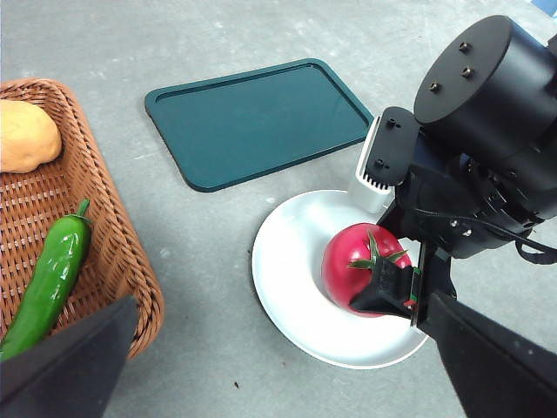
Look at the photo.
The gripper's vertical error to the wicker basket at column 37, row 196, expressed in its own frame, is 4.7 cm down.
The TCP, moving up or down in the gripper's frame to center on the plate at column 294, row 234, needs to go 9.5 cm down.
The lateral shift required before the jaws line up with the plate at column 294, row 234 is 0.9 cm right.
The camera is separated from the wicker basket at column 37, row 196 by 37.1 cm.
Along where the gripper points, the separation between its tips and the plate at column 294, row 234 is 26.6 cm.
